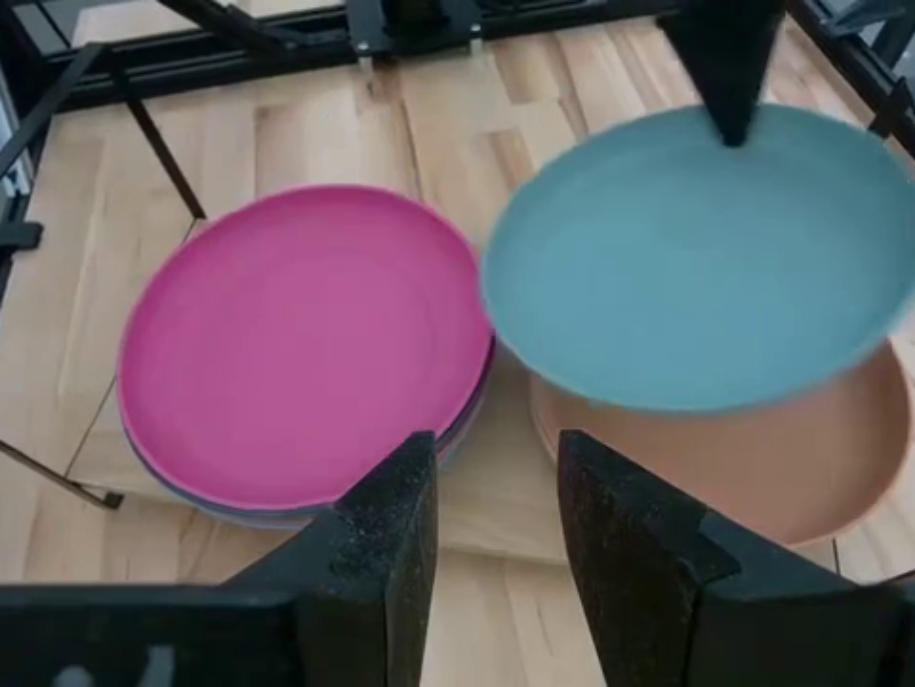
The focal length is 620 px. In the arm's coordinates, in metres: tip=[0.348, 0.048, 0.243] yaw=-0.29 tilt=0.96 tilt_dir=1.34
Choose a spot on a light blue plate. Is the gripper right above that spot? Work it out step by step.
Light blue plate: at (708, 258)
Where the gripper would land: (509, 658)
Error right in the picture ≈ 0.096 m
Error up in the picture ≈ 0.143 m
Picture right, in the arm's axes = (cos(yaw), sin(yaw)) = (cos(-0.29), sin(-0.29)) = (0.958, -0.286)
Picture up, in the arm's axes = (-sin(yaw), cos(yaw)) = (0.286, 0.958)
Move = error right × picture right + error up × picture up = 0.096 × (0.958, -0.286) + 0.143 × (0.286, 0.958) = (0.133, 0.110) m
Goal = tip + move = (0.348, 0.048) + (0.133, 0.110) = (0.481, 0.158) m
Distance to move = √(0.133² + 0.110²) = 0.173 m
Lined up (within 0.02 m)? 0.173 ≥ 0.02, so no
